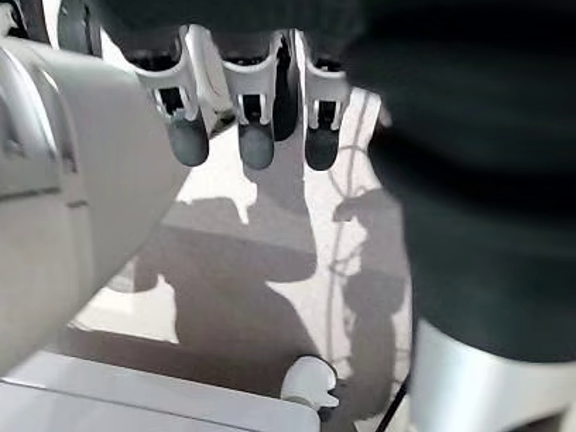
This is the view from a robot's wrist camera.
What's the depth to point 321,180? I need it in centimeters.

Maybe 70.4 cm.

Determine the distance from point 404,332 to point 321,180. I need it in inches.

About 12.2 in, straight-line.

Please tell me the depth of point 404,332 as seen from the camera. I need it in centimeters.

75.8 cm.

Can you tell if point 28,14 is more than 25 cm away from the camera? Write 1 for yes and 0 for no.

1

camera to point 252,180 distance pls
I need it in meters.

Around 0.713 m.

